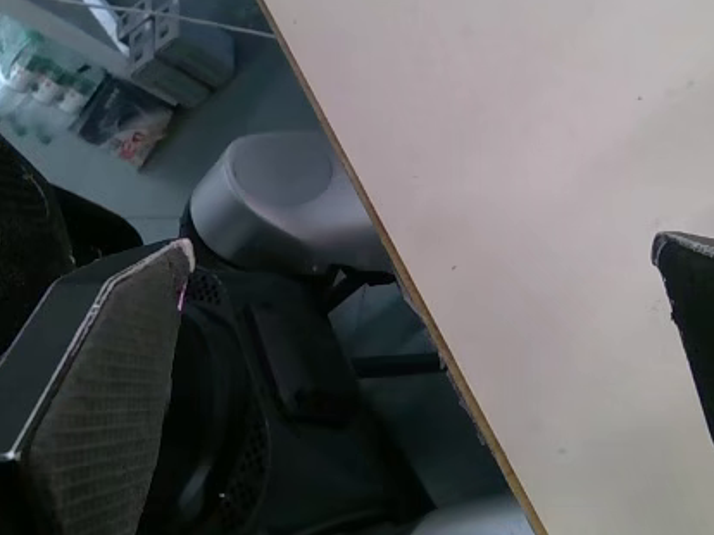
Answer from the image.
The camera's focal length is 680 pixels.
Say the depth of the surface at (x=695, y=102). Don't use digits.
fourteen centimetres
what depth is the surface at (x=216, y=192) at
Don't use digits.
thirty-eight centimetres
At what distance from the camera does the surface at (x=88, y=271) appear? Don't use digits.
eight centimetres
Say the depth of the surface at (x=637, y=11). Don't use digits.
fifteen centimetres
How far back from the lens is the surface at (x=516, y=484)? Don't use digits.
fifteen centimetres
What's the z-distance of the surface at (x=435, y=522) from the camera? Don't use digits.
twenty-nine centimetres
